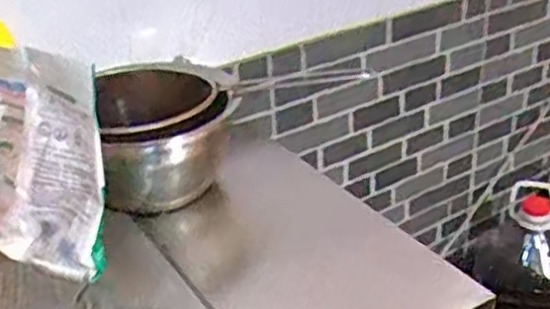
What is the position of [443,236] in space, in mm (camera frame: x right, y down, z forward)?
(489, 238, 2058)

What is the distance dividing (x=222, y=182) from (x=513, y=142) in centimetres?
128.3

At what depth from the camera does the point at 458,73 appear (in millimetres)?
1887

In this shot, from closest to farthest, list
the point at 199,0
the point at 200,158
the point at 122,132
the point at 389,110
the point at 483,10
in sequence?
the point at 122,132 < the point at 200,158 < the point at 199,0 < the point at 389,110 < the point at 483,10

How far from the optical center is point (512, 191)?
203.4cm

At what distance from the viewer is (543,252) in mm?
1999

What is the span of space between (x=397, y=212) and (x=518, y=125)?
529mm

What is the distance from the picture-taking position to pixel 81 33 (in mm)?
1437

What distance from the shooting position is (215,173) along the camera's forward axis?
115.6cm

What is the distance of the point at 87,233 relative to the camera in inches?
35.32

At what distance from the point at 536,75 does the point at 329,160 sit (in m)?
0.81

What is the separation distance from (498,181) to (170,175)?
1.36m

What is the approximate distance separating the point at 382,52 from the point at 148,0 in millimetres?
643

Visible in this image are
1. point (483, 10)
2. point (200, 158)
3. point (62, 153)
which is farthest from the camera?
point (483, 10)

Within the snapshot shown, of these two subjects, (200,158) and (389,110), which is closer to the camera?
(200,158)

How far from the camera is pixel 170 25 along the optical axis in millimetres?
1511

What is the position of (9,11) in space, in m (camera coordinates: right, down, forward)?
(-0.564, -0.305, 1.505)

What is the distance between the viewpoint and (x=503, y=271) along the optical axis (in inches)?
82.31

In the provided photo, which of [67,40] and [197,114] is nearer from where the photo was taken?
[197,114]

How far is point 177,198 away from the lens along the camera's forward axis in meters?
1.09

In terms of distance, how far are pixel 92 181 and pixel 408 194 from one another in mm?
1196

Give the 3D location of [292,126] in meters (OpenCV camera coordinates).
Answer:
(0.038, -0.061, 1.552)

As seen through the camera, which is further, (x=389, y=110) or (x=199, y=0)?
(x=389, y=110)
